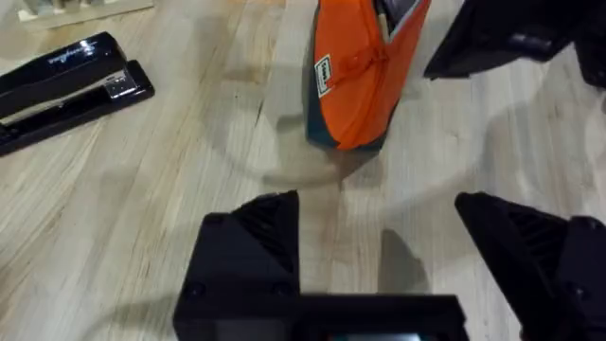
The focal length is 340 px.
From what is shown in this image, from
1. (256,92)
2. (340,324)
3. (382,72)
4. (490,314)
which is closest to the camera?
(340,324)

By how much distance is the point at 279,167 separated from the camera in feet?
1.070

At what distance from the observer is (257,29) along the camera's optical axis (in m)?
0.392

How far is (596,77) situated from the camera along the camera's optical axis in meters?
0.424

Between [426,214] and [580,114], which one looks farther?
[580,114]

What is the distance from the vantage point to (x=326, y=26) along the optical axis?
0.334 meters

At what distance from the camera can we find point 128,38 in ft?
1.193

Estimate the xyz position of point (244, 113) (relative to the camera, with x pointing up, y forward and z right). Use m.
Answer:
(0.061, 0.345, -0.055)

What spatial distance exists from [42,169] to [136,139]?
3.12 inches

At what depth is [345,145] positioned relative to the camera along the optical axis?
310 mm

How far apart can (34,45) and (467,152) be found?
0.454 meters

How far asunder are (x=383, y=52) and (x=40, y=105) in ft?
0.939

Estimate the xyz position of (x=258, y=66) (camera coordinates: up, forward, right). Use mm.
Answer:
(115, 371, -44)

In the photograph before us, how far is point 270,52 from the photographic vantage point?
38.1 cm

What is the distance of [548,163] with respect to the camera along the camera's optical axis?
370 mm

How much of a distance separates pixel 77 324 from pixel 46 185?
119mm

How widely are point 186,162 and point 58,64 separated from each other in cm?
12.3

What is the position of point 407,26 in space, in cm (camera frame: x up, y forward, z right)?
(12.2, 28.6, 8.9)

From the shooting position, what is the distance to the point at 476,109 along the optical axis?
0.387 meters

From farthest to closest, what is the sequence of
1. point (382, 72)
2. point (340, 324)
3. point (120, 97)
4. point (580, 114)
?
point (580, 114), point (120, 97), point (382, 72), point (340, 324)

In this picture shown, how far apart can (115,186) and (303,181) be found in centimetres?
16.5

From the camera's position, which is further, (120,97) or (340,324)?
(120,97)

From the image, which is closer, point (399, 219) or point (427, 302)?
point (427, 302)
